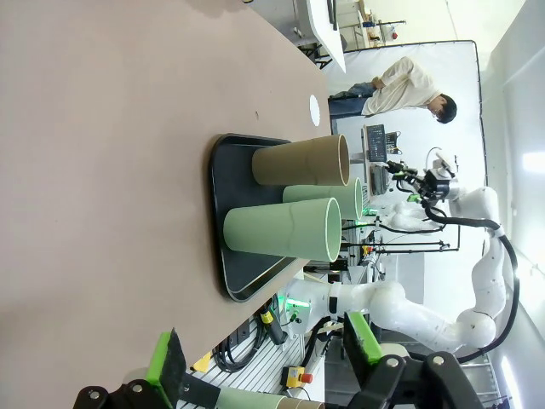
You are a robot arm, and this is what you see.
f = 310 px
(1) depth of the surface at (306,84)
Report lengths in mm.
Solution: 846
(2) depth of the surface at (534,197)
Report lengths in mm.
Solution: 2403
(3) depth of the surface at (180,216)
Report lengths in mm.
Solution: 370
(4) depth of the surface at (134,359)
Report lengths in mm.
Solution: 289
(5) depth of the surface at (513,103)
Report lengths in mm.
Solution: 2497
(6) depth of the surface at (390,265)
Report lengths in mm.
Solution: 2797
